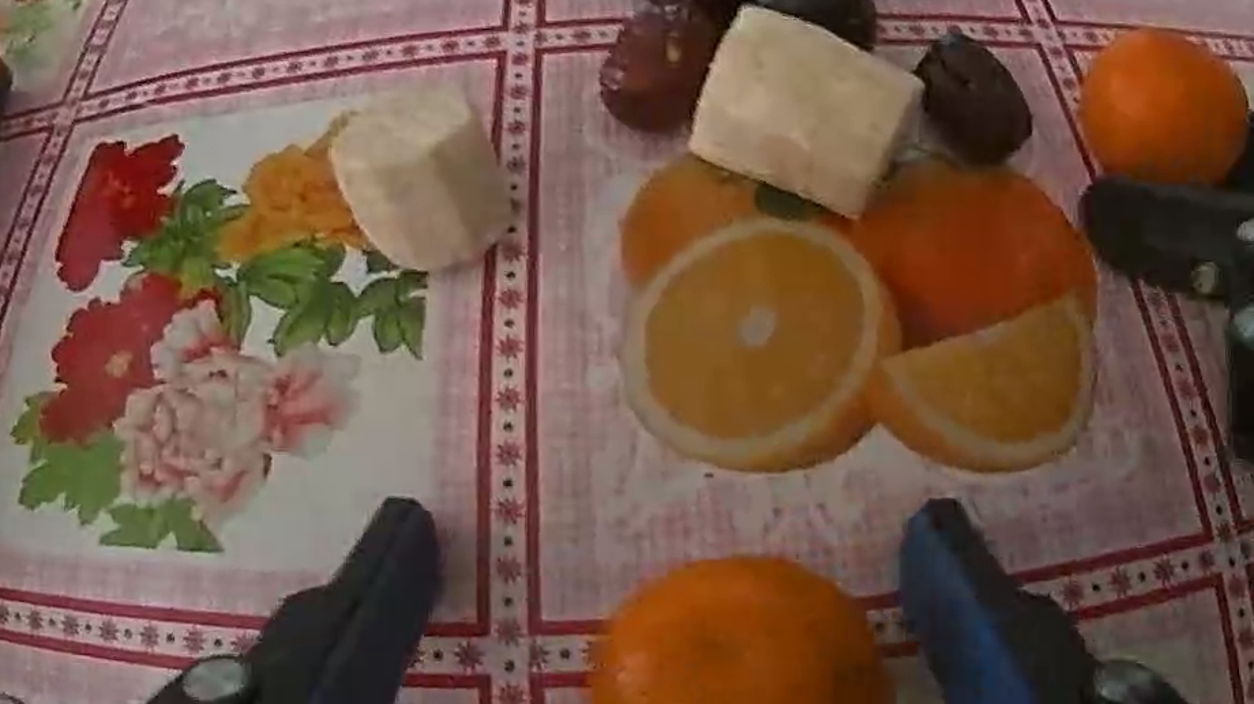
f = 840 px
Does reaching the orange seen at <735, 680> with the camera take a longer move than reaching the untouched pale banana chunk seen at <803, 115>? No.
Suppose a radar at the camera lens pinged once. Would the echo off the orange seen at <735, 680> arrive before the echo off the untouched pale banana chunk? Yes.
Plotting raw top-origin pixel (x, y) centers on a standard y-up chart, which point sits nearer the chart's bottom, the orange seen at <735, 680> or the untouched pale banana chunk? The untouched pale banana chunk.
